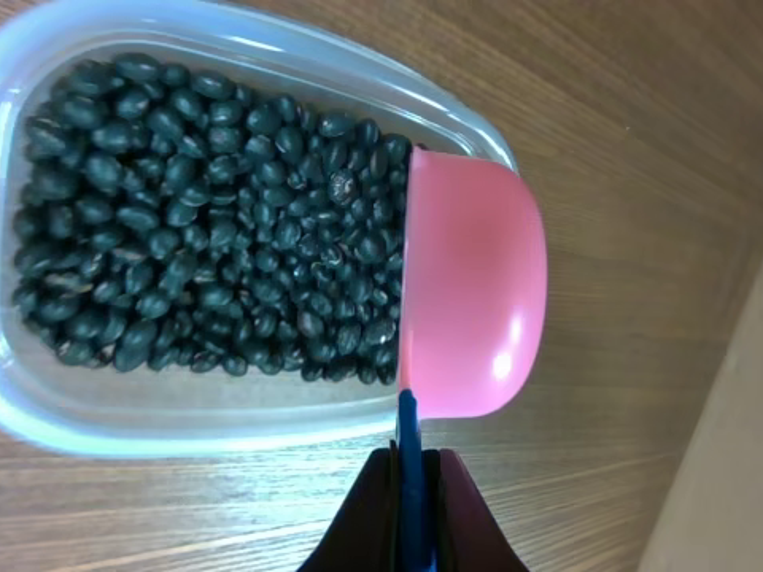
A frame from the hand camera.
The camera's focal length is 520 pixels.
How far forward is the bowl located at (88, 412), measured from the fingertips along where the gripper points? approx. 3.6cm
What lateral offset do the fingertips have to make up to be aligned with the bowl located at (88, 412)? 8.6cm to the left
